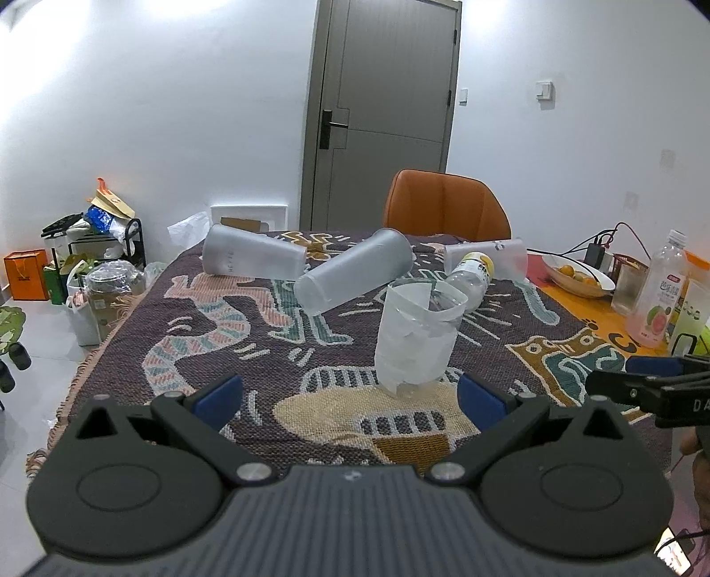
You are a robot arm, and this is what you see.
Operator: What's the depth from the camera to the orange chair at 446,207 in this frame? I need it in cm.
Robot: 106.0
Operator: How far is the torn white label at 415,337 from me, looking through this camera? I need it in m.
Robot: 0.259
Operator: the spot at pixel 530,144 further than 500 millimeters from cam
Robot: yes
